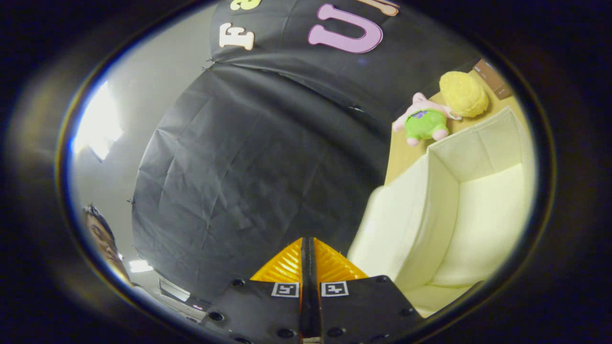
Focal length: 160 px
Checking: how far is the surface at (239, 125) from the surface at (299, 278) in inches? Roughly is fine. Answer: 35 inches
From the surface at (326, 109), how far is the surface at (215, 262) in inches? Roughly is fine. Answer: 47 inches
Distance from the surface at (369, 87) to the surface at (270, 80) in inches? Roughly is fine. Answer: 22 inches
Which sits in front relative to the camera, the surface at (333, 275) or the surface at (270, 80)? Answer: the surface at (333, 275)
